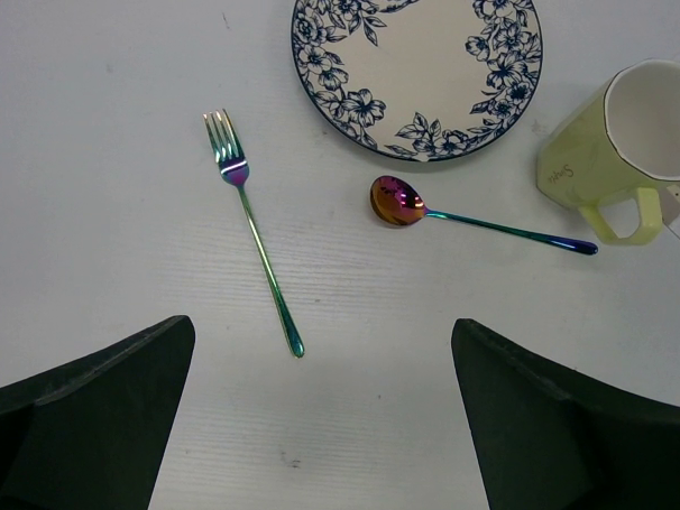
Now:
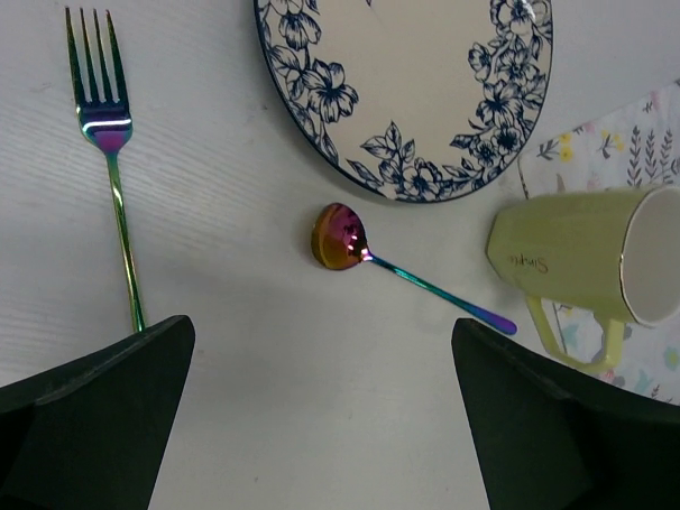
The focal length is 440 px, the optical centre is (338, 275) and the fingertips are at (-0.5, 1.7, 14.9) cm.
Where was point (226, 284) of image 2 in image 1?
[324, 251]
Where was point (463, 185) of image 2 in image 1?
[487, 136]
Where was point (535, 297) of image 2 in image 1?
[591, 206]
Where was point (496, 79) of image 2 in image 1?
[497, 54]
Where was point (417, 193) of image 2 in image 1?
[447, 152]
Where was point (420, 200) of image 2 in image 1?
[449, 156]
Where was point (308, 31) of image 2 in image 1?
[339, 77]
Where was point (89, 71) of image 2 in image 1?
[220, 144]
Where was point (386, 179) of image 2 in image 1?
[420, 151]
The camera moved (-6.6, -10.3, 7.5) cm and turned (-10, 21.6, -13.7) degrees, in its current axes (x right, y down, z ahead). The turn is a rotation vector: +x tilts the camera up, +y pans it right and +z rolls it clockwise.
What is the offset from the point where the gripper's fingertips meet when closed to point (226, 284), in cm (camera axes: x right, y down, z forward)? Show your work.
In image 1: (324, 251)
Lens distortion: small
With the camera's turn undone = (324, 251) rotated by (10, -21.6, 13.7) degrees = (163, 142)
Shift in y = 142 - 284 = -142 px
Pixels from centre = 142 - 275 = -133 px
Depth = (focal length * move down - pixels from centre * move ahead) / shift = (440 * (-10.3) - (-133) * 7.5) / (-142) = (-4532 - (-997.5)) / (-142) = -3534.5 / (-142) = 24.9 cm
Right of the camera = (x - centre x) * depth / focal length = (226 - 338) * 24.9 / 440 = -6.3 cm
Down from the camera = (y - centre y) * depth / focal length = (284 - 275) * 24.9 / 440 = 0.5 cm
Offset = (right, down, depth) - fingertips = (-6.3, 0.5, 24.9) - (-0.5, 1.7, 14.9) = (-5.8, -1.2, 10.0) cm
Is that point where the fingertips would close? no
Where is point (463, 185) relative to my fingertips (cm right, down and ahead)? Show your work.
In image 1: (487, 136)
Lens distortion: small
With the camera's turn undone = (487, 136) rotated by (10, -21.6, 13.7) degrees = (358, 79)
Shift in y = 79 - 185 = -106 px
Pixels from centre = 79 - 275 = -196 px
Depth = (focal length * move down - pixels from centre * move ahead) / shift = (440 * (-10.3) - (-196) * 7.5) / (-106) = (-4532 - (-1470)) / (-106) = -3062 / (-106) = 28.9 cm
Right of the camera = (x - centre x) * depth / focal length = (463 - 338) * 28.9 / 440 = 8.2 cm
Down from the camera = (y - centre y) * depth / focal length = (185 - 275) * 28.9 / 440 = -5.9 cm
Offset = (right, down, depth) - fingertips = (8.2, -5.9, 28.9) - (-0.5, 1.7, 14.9) = (8.7, -7.6, 14.0) cm
Is that point where the fingertips would close? no
